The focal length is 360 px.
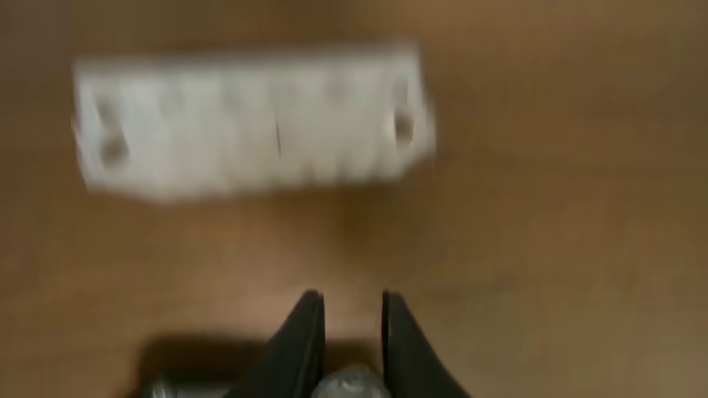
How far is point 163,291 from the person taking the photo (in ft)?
0.849

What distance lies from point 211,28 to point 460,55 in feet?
0.652

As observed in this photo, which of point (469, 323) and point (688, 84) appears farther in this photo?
point (688, 84)

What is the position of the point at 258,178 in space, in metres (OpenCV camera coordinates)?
(-0.070, -0.018, 0.272)

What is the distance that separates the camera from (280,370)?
0.067 m

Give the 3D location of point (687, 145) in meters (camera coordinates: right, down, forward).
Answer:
(0.286, -0.049, 0.307)

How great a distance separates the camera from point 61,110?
0.263 metres

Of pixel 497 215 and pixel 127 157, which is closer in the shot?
pixel 127 157

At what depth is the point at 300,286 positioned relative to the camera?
267 millimetres

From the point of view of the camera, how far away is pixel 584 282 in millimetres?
287

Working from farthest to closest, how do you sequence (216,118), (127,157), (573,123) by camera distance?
(573,123) > (127,157) > (216,118)

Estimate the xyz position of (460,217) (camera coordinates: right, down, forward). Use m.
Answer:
(0.085, 0.011, 0.283)

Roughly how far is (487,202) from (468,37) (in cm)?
13.8

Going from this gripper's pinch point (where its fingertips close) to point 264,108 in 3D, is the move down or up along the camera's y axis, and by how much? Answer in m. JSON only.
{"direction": "up", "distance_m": 0.080}

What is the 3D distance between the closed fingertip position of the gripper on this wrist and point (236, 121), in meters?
0.132

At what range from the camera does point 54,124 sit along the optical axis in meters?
0.262

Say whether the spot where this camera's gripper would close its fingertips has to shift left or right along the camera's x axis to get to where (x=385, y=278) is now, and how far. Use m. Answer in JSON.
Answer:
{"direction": "right", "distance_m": 0.025}

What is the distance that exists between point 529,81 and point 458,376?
0.243 meters

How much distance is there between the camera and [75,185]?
25.9cm

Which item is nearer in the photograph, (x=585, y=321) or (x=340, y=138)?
(x=340, y=138)

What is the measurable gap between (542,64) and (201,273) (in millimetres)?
319

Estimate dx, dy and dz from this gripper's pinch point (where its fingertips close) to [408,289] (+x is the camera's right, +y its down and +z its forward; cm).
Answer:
(4.2, 3.5, 17.5)

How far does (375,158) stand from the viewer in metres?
0.282

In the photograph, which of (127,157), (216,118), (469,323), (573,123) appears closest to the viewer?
(216,118)

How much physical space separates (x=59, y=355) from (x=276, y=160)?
0.661ft

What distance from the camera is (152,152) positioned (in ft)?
0.706

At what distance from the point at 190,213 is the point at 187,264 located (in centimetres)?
3.7
